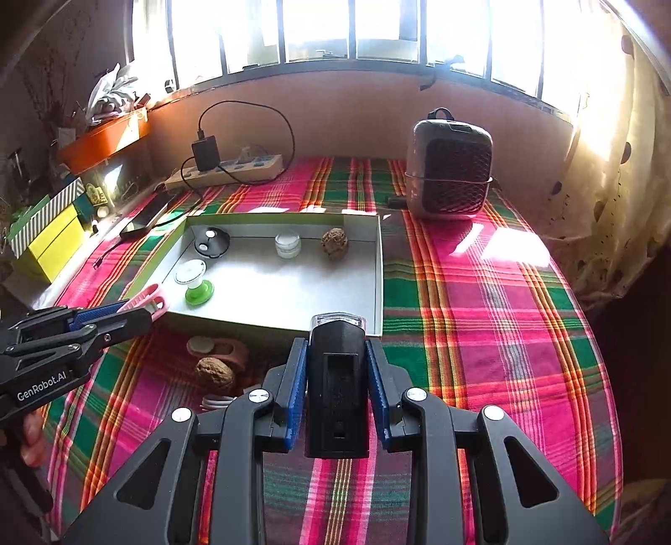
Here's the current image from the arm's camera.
Which has the lower depth value, the spot at (x=300, y=317) or the spot at (x=243, y=109)? Tell me briefly. Answer: The closer one is the spot at (x=300, y=317).
What's the distance to the spot at (x=343, y=190) from the camera position? Tell me briefly. Answer: 39.0 centimetres, roughly.
What distance is the spot at (x=460, y=318) from the camera at? Tell me briefly. Answer: Estimated at 20.9 centimetres.
Camera-to-spot at (x=142, y=125) range? Tell me briefly. Answer: That's 40.1 centimetres.
Range to the spot at (x=217, y=378)? Tell me briefly. Answer: Its depth is about 15.4 centimetres.
